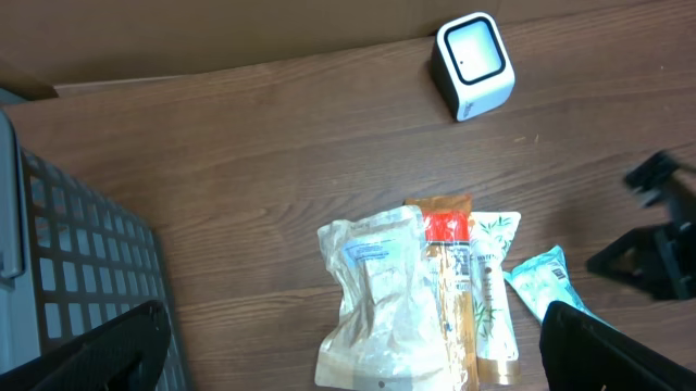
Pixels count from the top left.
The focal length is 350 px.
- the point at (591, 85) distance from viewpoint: 55cm.
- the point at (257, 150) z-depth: 55cm.
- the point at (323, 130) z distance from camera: 56cm.
